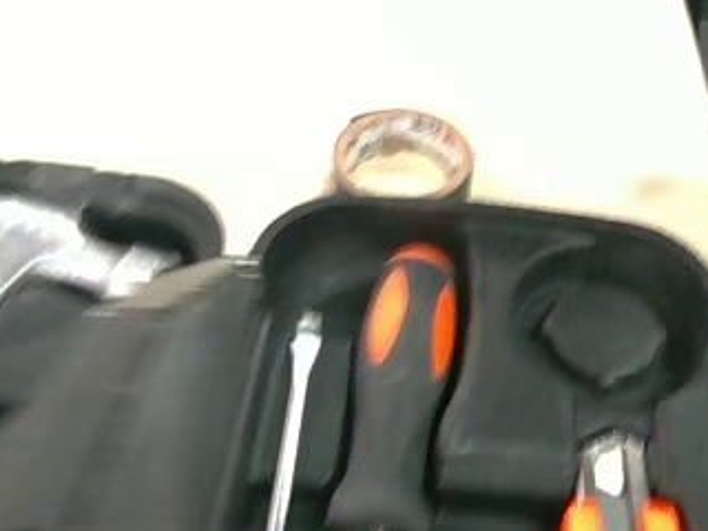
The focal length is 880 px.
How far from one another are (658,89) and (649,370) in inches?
5.67

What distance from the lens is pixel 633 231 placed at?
0.262m

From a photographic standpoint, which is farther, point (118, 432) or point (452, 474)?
point (452, 474)

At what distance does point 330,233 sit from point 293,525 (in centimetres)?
9.2

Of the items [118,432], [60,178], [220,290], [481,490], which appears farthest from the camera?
[60,178]

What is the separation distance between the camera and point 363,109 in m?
0.327

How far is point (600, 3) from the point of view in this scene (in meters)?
0.377

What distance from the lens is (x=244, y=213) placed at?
0.290 meters

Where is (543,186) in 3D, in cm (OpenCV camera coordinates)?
(6.7, -2.8, 30.3)

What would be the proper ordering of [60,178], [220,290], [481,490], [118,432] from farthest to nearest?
[60,178]
[481,490]
[220,290]
[118,432]

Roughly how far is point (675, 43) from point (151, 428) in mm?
344

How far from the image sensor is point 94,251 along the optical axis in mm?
267

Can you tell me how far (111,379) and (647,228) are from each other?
0.220m

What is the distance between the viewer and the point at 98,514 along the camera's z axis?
67 millimetres

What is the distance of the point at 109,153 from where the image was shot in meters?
0.309

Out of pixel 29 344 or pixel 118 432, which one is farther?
pixel 29 344

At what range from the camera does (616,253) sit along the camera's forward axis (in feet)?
0.864

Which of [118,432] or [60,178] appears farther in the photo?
[60,178]

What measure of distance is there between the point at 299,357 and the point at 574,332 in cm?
7.9

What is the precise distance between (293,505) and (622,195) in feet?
0.520

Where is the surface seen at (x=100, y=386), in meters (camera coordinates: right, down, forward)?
(-0.020, 0.009, 0.072)

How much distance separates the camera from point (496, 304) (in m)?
0.252

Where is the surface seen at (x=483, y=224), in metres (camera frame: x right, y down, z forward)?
(0.040, -0.013, 0.270)
